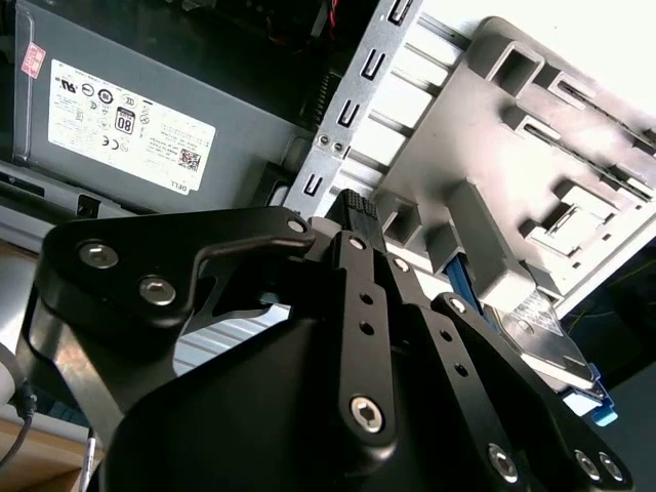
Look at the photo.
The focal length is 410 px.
Of the surface at (470, 399) and the surface at (166, 96), the shallower in depth is the surface at (470, 399).
Looking through the camera, the surface at (45, 76) is about 7.3 in away.
Measured from the camera, the surface at (359, 185) is 15.0 in away.
